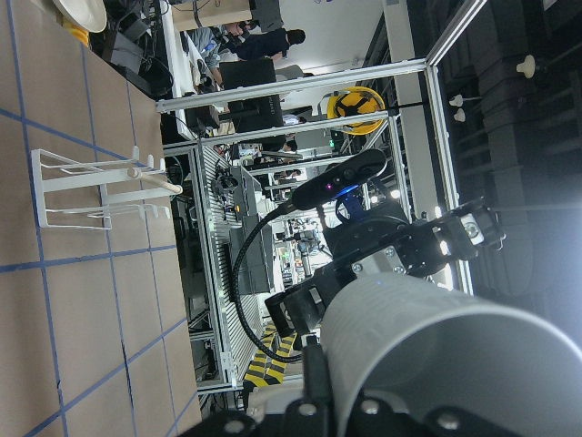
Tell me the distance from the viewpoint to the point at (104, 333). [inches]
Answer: About 33.5 inches
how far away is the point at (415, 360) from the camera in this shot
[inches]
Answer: About 7.5 inches
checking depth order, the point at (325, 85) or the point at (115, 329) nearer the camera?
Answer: The point at (115, 329)
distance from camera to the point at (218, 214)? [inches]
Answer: About 82.9 inches
